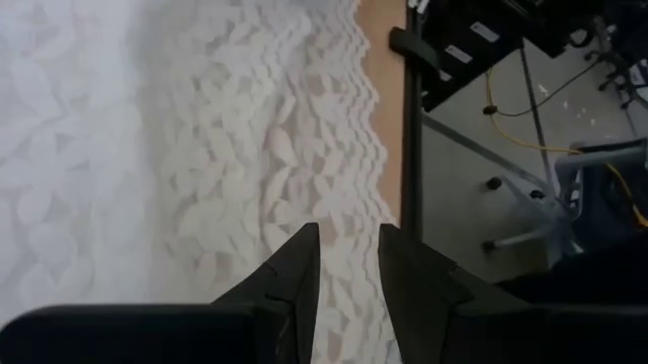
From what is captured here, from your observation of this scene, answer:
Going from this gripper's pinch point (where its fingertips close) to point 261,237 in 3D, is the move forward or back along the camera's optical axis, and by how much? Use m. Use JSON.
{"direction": "forward", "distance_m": 0.065}

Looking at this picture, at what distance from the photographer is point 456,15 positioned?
0.45 m

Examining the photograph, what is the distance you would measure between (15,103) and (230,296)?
0.15m

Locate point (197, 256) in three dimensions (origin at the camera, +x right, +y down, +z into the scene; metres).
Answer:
(-0.061, 0.034, 0.156)

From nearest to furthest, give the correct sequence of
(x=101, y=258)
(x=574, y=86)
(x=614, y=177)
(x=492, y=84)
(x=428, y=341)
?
(x=428, y=341)
(x=101, y=258)
(x=614, y=177)
(x=492, y=84)
(x=574, y=86)

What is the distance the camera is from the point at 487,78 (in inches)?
89.49

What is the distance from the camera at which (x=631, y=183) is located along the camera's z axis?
122.6cm

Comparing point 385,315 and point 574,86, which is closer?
point 385,315

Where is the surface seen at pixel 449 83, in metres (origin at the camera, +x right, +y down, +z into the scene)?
(0.207, -0.172, 0.552)

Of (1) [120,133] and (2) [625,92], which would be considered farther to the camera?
(2) [625,92]

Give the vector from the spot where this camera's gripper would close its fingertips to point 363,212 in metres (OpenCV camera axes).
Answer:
(0.014, -0.001, 0.104)

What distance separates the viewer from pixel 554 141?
2380 mm

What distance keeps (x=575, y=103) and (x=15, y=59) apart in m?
3.65

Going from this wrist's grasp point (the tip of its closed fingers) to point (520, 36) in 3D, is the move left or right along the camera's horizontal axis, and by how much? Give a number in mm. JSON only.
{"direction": "right", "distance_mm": 269}

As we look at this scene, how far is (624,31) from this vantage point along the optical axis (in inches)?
137.77

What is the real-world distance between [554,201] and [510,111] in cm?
95.5

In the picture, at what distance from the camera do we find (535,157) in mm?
2154

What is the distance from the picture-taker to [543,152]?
7.353 ft

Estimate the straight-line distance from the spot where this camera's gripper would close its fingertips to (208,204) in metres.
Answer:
0.09

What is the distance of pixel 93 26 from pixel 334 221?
0.17m

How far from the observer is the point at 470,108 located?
2013 mm

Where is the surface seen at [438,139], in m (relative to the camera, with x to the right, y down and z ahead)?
(0.598, -0.246, 1.746)

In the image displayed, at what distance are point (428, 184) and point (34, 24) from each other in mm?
1544

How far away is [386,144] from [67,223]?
0.643 feet

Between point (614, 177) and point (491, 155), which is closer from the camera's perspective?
point (614, 177)

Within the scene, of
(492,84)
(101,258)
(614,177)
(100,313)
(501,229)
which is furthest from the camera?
(492,84)

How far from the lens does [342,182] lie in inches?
8.44
